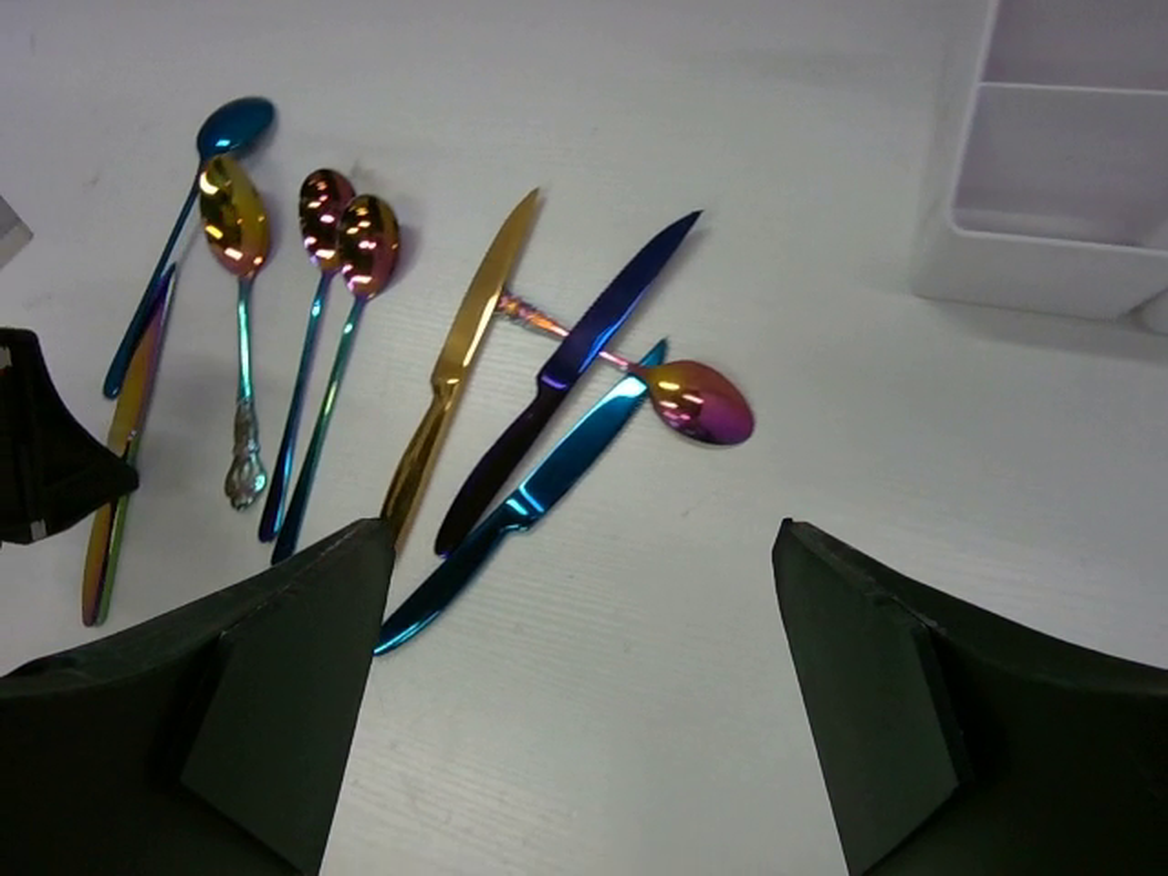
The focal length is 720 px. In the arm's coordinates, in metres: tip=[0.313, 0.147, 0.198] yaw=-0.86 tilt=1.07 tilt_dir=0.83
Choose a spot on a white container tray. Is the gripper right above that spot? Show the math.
White container tray: at (1077, 165)
Where the gripper would land: (673, 562)
Gap right in the picture ≈ 0.171 m
Gap up in the picture ≈ 0.155 m
Picture right, in the arm's axes = (cos(yaw), sin(yaw)) = (cos(-0.86), sin(-0.86)) = (0.652, -0.758)
Picture up, in the arm's axes = (-sin(yaw), cos(yaw)) = (0.758, 0.652)
Move = gap right × picture right + gap up × picture up = 0.171 × (0.652, -0.758) + 0.155 × (0.758, 0.652) = (0.229, -0.029) m
Goal = tip + move = (0.313, 0.147) + (0.229, -0.029) = (0.542, 0.118) m
Distance to move = √(0.229² + (-0.029)²) = 0.231 m
Lined up (within 0.02 m)? 0.231 ≥ 0.02, so no
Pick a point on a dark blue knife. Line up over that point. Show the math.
Dark blue knife: at (584, 349)
Where the gripper would land: (673, 562)
Gap right in the picture ≈ -0.040 m
Gap up in the picture ≈ 0.105 m
Picture right, in the arm's axes = (cos(yaw), sin(yaw)) = (cos(-0.86), sin(-0.86)) = (0.652, -0.758)
Picture up, in the arm's axes = (-sin(yaw), cos(yaw)) = (0.758, 0.652)
Move = gap right × picture right + gap up × picture up = -0.040 × (0.652, -0.758) + 0.105 × (0.758, 0.652) = (0.054, 0.099) m
Goal = tip + move = (0.313, 0.147) + (0.054, 0.099) = (0.367, 0.246) m
Distance to move = √(0.054² + 0.099²) = 0.113 m
Lined up to begin with (within 0.02 m)? 0.113 ≥ 0.02, so no
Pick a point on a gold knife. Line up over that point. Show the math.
Gold knife: at (466, 349)
Where the gripper would land: (673, 562)
Gap right in the picture ≈ -0.105 m
Gap up in the picture ≈ 0.111 m
Picture right, in the arm's axes = (cos(yaw), sin(yaw)) = (cos(-0.86), sin(-0.86)) = (0.652, -0.758)
Picture up, in the arm's axes = (-sin(yaw), cos(yaw)) = (0.758, 0.652)
Move = gap right × picture right + gap up × picture up = -0.105 × (0.652, -0.758) + 0.111 × (0.758, 0.652) = (0.016, 0.152) m
Goal = tip + move = (0.313, 0.147) + (0.016, 0.152) = (0.329, 0.299) m
Distance to move = √(0.016² + 0.152²) = 0.153 m
Lined up to begin with (within 0.02 m)? 0.153 ≥ 0.02, so no
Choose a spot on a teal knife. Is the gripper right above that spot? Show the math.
Teal knife: at (530, 493)
Where the gripper would land: (673, 562)
Gap right in the picture ≈ -0.070 m
Gap up in the picture ≈ 0.034 m
Picture right, in the arm's axes = (cos(yaw), sin(yaw)) = (cos(-0.86), sin(-0.86)) = (0.652, -0.758)
Picture up, in the arm's axes = (-sin(yaw), cos(yaw)) = (0.758, 0.652)
Move = gap right × picture right + gap up × picture up = -0.070 × (0.652, -0.758) + 0.034 × (0.758, 0.652) = (-0.020, 0.075) m
Goal = tip + move = (0.313, 0.147) + (-0.020, 0.075) = (0.293, 0.222) m
Distance to move = √((-0.020)² + 0.075²) = 0.078 m
Lined up (within 0.02 m)? 0.078 ≥ 0.02, so no
